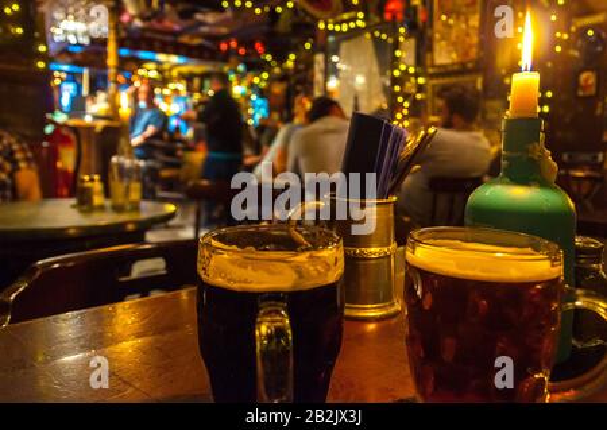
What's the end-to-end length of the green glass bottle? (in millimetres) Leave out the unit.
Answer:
198
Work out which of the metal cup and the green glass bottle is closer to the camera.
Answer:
green glass bottle
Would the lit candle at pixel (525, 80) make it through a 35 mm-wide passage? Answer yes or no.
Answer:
Yes
